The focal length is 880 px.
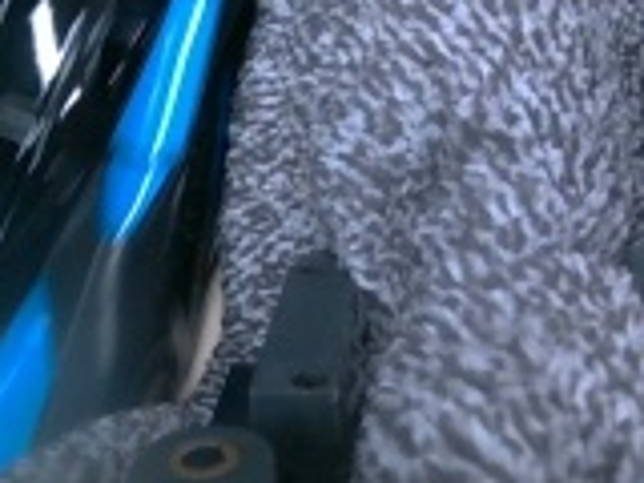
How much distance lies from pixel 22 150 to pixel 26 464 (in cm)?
4.2

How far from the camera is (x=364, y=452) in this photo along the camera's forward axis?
2.71 inches

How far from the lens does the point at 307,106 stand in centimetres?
9.6

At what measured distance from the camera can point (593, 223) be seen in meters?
0.086

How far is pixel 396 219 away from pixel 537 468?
0.103 feet

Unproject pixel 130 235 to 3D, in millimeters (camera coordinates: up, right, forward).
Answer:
(1, -24, 114)

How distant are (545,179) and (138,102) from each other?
0.187 feet

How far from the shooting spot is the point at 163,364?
0.102m

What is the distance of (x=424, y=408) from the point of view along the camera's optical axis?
6.8 cm

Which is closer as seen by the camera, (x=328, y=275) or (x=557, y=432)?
(x=557, y=432)

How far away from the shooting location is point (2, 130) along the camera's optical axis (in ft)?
0.365

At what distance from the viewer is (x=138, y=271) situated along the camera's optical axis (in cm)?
11.2

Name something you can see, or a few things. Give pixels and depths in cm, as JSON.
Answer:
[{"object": "bunched grey cloth", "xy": [557, 146], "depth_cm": 8.6}]

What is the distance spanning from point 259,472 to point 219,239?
0.044 m

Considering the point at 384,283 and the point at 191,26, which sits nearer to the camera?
the point at 384,283

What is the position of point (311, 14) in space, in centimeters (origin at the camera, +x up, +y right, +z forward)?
(2.6, -0.1, 10.0)

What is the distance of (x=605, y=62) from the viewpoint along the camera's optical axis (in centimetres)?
9.2

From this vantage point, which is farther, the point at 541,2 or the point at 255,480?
the point at 541,2
